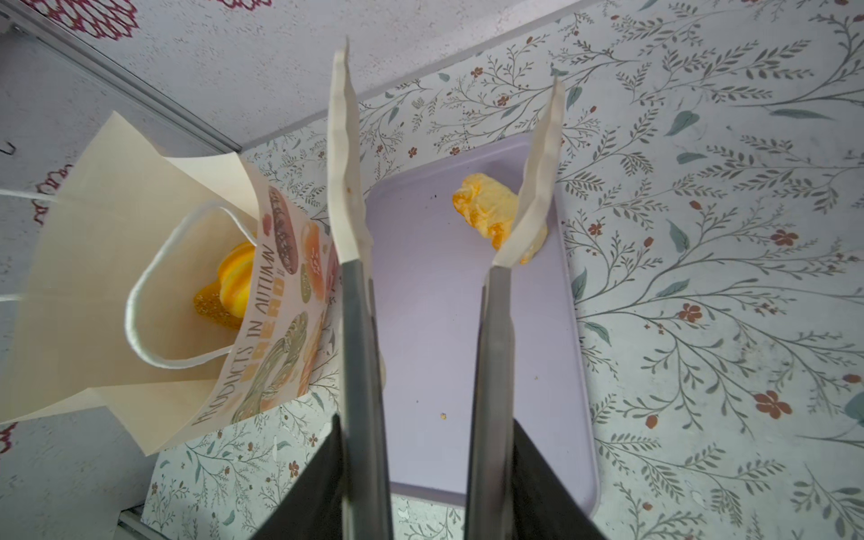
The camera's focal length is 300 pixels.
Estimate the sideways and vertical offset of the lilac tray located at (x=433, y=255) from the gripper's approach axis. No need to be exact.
1 cm to the right and 8 cm down
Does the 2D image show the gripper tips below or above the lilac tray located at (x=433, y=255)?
below
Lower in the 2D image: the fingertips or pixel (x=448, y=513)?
pixel (x=448, y=513)
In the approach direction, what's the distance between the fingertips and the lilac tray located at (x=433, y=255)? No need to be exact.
30 cm
